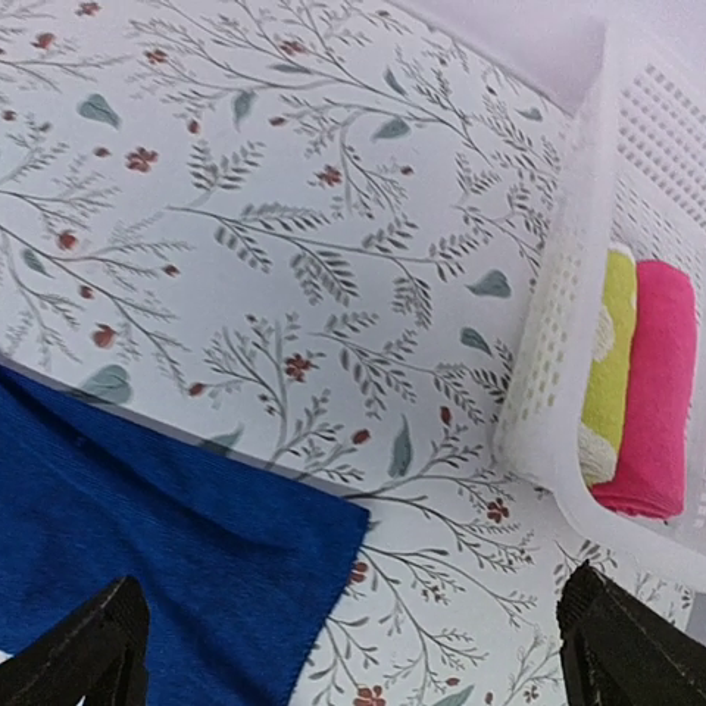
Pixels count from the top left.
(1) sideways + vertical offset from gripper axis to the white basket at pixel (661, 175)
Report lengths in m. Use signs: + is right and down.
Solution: [0.27, -0.07]
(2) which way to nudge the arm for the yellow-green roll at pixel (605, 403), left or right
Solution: right
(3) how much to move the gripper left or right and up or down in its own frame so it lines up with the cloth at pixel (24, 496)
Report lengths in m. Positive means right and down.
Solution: [-0.15, 0.05]
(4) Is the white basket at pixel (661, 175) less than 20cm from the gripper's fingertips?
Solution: no
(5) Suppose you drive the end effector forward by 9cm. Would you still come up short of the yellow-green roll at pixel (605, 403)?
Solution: yes
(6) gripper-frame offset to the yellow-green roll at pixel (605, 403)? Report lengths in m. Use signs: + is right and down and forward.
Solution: [0.13, 0.03, 0.13]
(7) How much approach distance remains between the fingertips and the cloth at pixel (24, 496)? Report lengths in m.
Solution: 0.08
